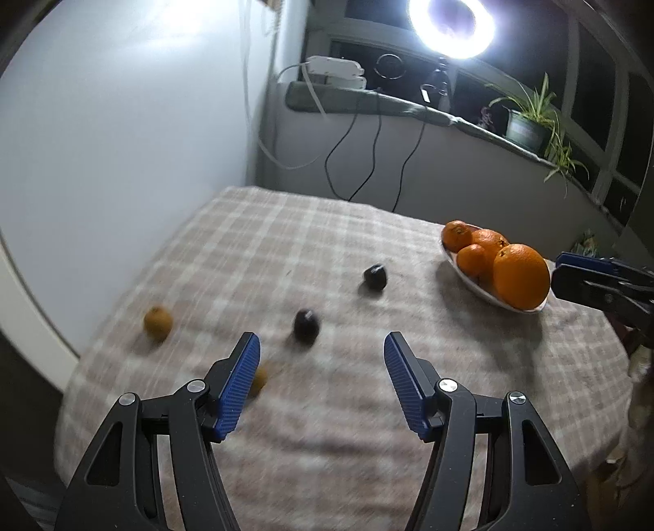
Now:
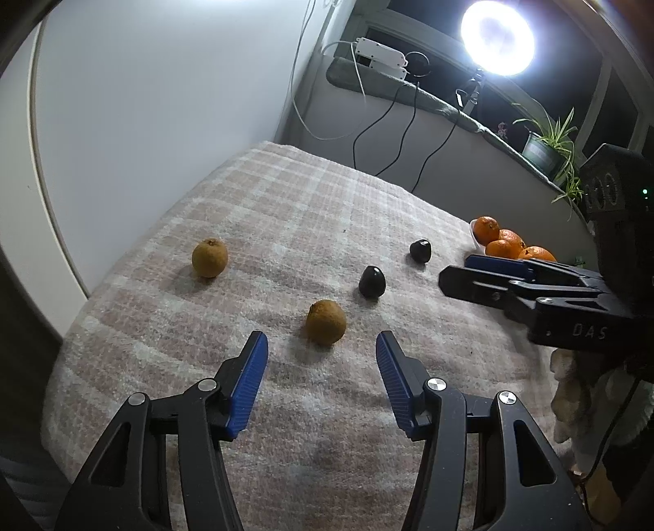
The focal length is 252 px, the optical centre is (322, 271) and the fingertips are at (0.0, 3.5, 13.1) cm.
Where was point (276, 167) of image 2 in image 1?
[231, 215]
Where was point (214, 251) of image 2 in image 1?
[157, 317]
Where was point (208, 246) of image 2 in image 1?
[152, 314]
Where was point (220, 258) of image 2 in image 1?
[163, 323]
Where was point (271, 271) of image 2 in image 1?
[210, 327]
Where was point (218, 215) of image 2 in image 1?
[171, 278]
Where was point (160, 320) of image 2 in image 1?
[124, 376]
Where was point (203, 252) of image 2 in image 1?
[149, 319]
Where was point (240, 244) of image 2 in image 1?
[186, 305]
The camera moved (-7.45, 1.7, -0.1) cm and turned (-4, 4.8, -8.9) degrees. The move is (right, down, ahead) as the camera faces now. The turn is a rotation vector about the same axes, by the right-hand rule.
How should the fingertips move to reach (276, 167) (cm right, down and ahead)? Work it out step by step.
Same point in image 1: (231, 215)
Lens distortion: small
With the camera's turn undone = (231, 215) rotated by (4, -4.8, 8.9) degrees = (216, 178)
Disparity in x = 216 - 276 = -60 px
Pixels from centre = 216 - 322 = -106 px
Depth = (focal length * move right - pixels from centre * move ahead) / disparity = (252 * (-7.45) - (-106) * (-0.1)) / (-60) = (-1877.4 - 10.6) / (-60) = -1888 / (-60) = 31.5 cm
Right of the camera ~ -6.3 cm
Down from the camera ~ -14.1 cm
Offset = (right, down, depth) - fingertips = (-6.3, -14.1, 31.5) - (0.0, 3.5, 13.1) = (-6.3, -17.6, 18.4) cm
If I closed now, would that point be between the fingertips? no
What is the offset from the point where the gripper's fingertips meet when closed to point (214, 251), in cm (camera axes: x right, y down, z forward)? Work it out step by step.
Same point in image 1: (157, 317)
Lens distortion: too large to triangulate
Depth by eye ~ 15.3 cm
Right of the camera ~ -7.1 cm
Down from the camera ~ -1.3 cm
Offset = (right, down, depth) - fingertips = (-7.1, -1.3, 15.3) - (0.0, 3.5, 13.1) = (-7.1, -4.8, 2.2) cm
If I closed now, would that point be between the fingertips? no
